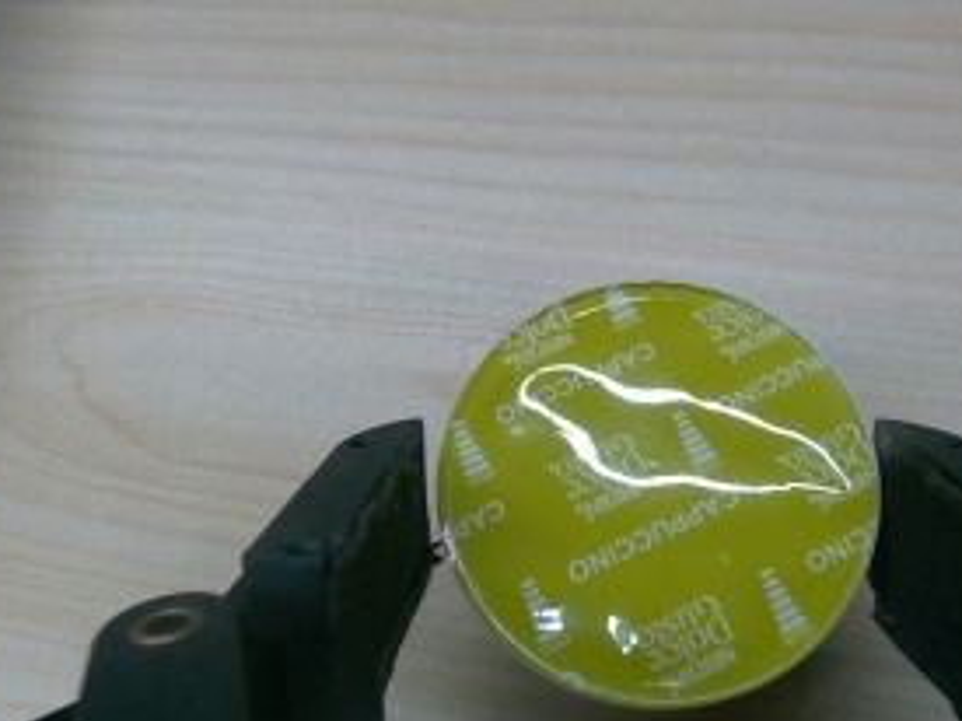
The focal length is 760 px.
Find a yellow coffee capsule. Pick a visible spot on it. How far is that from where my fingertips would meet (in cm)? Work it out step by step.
Where the fingertips would meet: at (639, 478), depth: about 11.2 cm
Yellow coffee capsule: at (659, 474), depth: about 8.0 cm
Forward = object depth - fingertip depth = 8.0 - 11.2 = -3.2 cm
Right of the fingertips: about 0.0 cm
Down from the fingertips: about -0.3 cm
Distance = sqrt(forward^2 + right^2 + down^2) = sqrt((-3.2)^2 + 0.0^2 + (-0.3)^2) = 3.2 cm
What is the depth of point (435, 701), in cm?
11.8
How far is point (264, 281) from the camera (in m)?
0.144
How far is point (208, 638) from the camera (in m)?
0.061
